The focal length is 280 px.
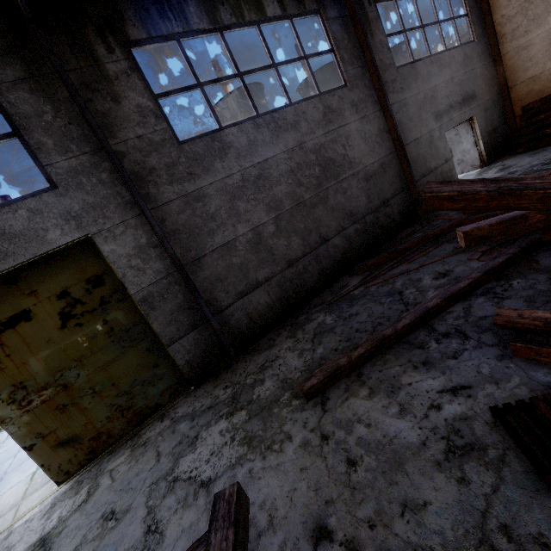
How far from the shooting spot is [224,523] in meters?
2.15

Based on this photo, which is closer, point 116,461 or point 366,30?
point 116,461

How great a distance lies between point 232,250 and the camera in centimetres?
654

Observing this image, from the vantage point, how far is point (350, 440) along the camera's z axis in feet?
10.9

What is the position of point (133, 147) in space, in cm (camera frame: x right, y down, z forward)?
(-285, -257, 554)

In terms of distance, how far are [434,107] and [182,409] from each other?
12.6m

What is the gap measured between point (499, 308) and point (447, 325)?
0.95 meters

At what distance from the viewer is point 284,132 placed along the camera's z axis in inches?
282

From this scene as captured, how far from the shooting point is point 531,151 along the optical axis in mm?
10828

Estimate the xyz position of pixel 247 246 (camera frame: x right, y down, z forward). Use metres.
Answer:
(-0.68, -0.70, 6.71)

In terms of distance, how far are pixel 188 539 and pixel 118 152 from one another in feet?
20.5

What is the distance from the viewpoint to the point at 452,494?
242 cm

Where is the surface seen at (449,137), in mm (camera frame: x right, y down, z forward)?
(7871, -6238, 12438)

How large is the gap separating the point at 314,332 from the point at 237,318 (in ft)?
6.18

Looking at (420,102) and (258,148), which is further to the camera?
(420,102)

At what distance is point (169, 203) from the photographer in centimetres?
586

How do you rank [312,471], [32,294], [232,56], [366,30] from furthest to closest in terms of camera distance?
[366,30]
[232,56]
[32,294]
[312,471]

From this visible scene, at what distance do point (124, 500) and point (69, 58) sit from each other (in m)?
7.55

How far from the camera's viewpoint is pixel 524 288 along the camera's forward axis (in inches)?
168

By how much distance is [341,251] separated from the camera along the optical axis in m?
8.11

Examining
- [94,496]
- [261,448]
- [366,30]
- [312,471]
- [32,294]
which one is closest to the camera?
[312,471]

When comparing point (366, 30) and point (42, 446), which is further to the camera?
point (366, 30)

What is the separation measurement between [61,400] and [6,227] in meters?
3.26
